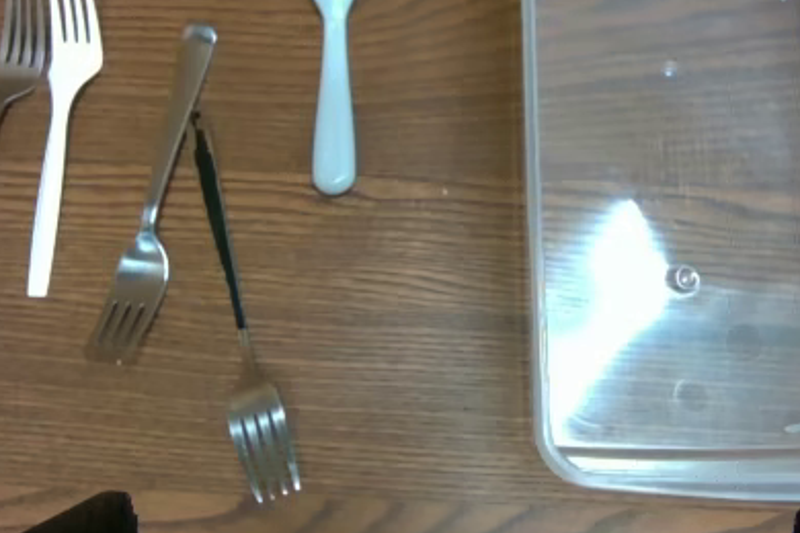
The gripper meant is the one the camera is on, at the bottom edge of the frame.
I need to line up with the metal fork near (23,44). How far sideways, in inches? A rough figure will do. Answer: 9 inches to the left
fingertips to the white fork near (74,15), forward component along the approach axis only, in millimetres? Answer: 317 millimetres
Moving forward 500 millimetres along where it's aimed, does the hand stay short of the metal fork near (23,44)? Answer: No
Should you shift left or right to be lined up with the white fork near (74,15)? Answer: Left
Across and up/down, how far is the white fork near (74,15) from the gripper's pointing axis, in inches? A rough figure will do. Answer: 8 inches to the left, then 2 inches up
